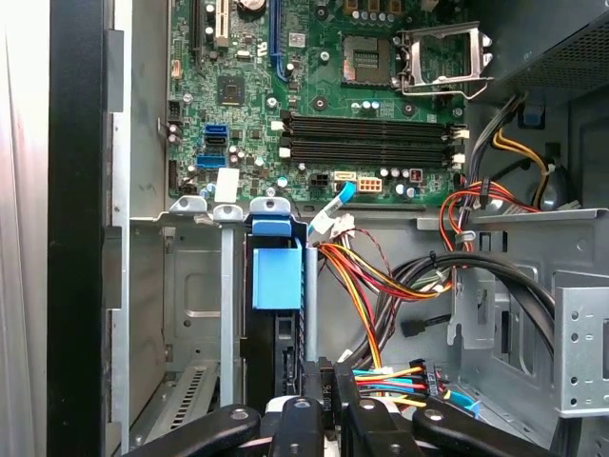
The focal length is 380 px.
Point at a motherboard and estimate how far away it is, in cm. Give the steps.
Location: (284, 94)
Endpoints: (168, 103), (463, 103)
Size in the image = 463 − 168 = 295 px
Real size ≈ 24.0 cm
Distance from the camera = focal length × real size / size in the image = 380 × 24.0 / 295 = 30.9 cm
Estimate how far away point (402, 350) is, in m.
0.33
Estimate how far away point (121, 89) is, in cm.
14.4
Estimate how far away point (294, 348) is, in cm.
16.8
